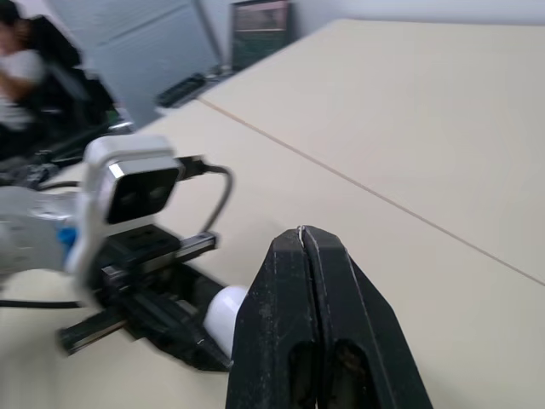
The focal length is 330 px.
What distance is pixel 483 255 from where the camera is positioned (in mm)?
253

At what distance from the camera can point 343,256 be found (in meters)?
0.075

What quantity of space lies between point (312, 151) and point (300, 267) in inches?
14.68

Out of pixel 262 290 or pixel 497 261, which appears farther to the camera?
pixel 497 261

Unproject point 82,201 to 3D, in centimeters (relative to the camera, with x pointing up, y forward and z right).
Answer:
(0.3, 18.7, -10.9)

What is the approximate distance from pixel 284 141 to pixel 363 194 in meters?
0.165

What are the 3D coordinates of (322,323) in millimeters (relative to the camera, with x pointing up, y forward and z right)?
(-22, 62, 9)

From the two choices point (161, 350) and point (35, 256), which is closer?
point (161, 350)

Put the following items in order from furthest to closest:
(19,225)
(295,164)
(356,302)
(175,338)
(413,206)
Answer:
(295,164) → (413,206) → (19,225) → (175,338) → (356,302)

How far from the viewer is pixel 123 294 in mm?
187

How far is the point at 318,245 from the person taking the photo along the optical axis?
0.079 metres

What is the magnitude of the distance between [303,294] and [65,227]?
22.0cm

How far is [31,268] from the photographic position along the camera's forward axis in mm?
247

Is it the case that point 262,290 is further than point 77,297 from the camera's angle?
No

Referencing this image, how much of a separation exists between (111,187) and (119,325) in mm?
80

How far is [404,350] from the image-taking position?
0.196ft

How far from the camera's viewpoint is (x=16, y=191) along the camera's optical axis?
0.814 ft

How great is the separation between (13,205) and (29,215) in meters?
0.016

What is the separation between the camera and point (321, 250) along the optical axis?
0.076 meters

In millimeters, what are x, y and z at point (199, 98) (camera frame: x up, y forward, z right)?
(235, 725, -162)

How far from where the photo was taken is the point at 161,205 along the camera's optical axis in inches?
8.21

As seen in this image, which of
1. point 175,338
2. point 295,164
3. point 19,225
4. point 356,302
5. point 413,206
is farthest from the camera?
point 295,164

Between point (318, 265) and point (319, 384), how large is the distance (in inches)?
0.92
